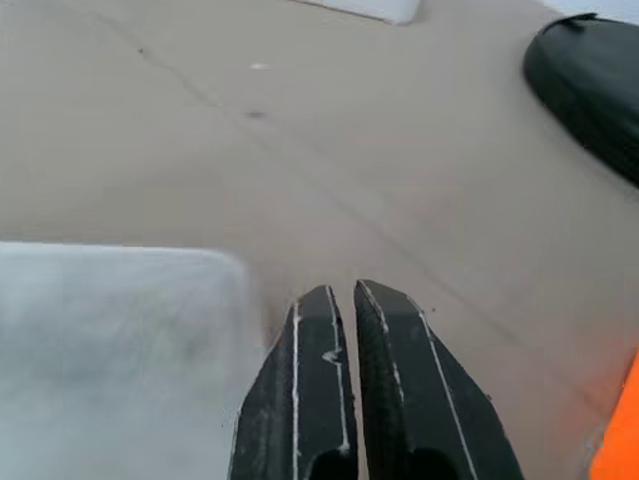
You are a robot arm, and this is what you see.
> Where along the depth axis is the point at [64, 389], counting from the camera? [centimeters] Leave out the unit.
10.5
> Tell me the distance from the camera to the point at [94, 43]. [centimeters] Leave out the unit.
21.9
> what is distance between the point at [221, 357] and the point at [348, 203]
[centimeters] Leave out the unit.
8.8
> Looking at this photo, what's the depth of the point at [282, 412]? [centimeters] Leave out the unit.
6.2
